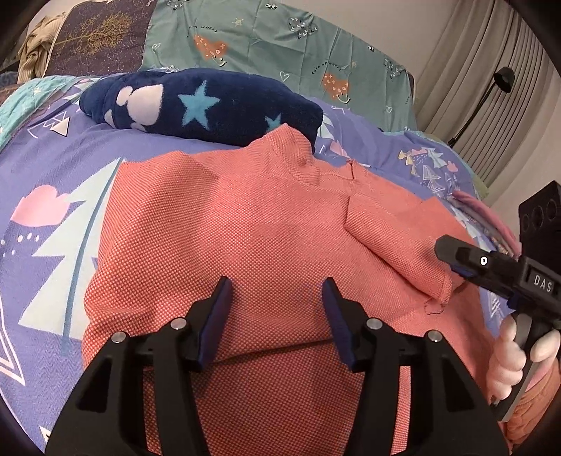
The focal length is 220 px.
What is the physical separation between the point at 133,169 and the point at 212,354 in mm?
142

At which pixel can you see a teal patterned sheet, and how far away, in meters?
[281, 42], 0.653 meters

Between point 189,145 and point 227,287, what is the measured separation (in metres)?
0.175

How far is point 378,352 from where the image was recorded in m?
0.060

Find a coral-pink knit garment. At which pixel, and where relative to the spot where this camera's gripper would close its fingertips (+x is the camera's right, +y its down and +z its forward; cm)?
[245, 239], offset (-2.0, -2.8, 0.7)

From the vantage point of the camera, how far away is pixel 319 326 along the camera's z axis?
4.35 inches

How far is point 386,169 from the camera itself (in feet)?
1.914

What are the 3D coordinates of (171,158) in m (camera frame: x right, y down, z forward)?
(-0.079, -0.052, 0.141)

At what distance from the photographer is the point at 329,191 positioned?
20.2cm

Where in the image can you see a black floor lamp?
[506, 76]

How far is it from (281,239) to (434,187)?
71.9cm

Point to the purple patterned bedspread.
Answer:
[53, 147]

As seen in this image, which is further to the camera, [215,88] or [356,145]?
[356,145]

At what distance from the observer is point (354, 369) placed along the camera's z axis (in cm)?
6.3

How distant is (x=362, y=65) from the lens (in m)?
0.798

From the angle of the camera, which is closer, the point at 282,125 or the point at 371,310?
the point at 371,310

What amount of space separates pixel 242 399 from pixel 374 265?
0.140 meters

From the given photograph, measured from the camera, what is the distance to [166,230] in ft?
0.372

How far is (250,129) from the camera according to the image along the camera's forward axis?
215 millimetres

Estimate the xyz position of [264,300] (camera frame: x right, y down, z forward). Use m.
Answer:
(-0.007, 0.040, 0.114)

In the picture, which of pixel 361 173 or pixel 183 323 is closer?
pixel 183 323
